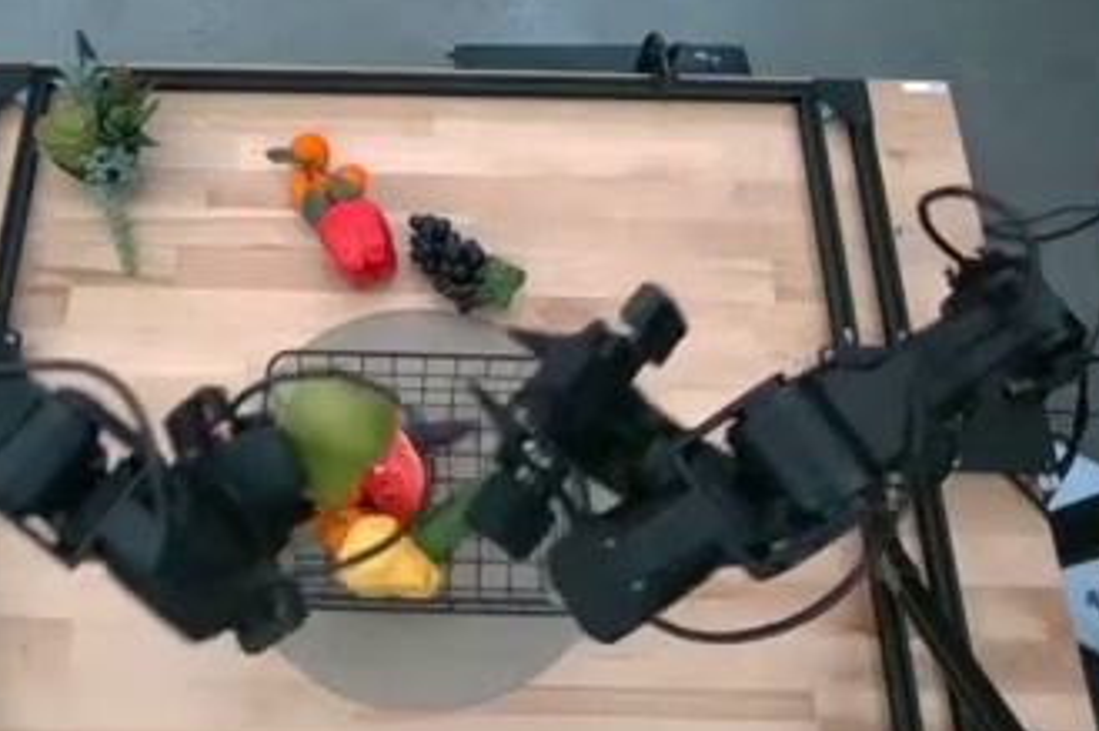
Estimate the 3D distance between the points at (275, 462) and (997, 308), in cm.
43.0
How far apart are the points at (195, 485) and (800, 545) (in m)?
0.364
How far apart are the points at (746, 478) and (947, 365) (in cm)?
12.2
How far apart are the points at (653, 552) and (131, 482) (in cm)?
29.3
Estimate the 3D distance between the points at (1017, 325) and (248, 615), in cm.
48.6
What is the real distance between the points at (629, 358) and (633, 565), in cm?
17.3
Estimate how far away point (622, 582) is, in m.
0.517
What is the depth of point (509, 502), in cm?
61.9
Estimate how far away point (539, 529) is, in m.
0.643
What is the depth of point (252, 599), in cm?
67.9
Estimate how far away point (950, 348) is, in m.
0.572
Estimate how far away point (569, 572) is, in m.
0.542
